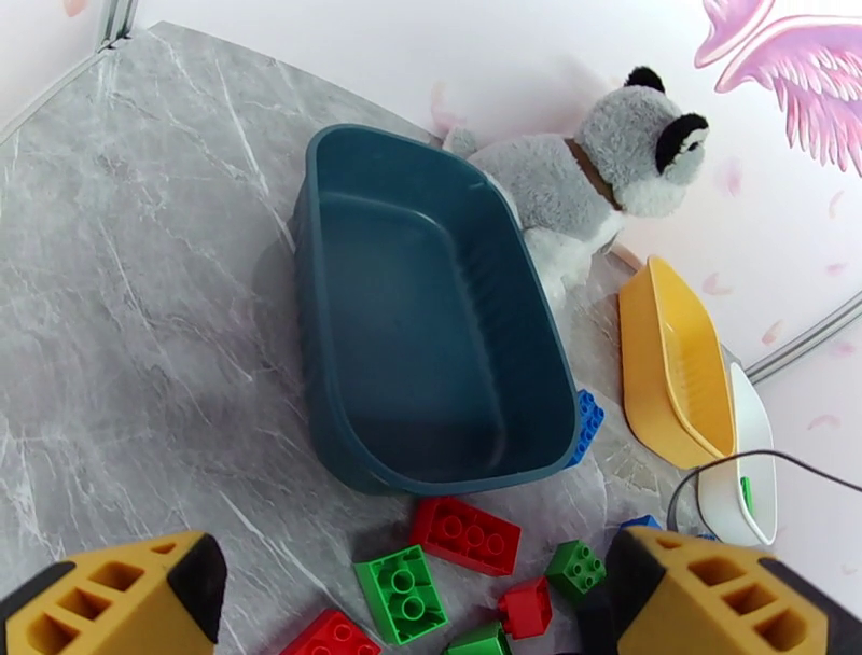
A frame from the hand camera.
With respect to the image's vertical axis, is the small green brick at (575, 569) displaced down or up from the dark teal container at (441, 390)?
Down
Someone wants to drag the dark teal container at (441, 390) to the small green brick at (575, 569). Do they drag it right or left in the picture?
Right
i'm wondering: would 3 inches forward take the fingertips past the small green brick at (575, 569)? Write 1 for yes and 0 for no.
0
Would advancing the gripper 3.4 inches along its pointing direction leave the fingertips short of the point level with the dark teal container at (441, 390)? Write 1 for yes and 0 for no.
1
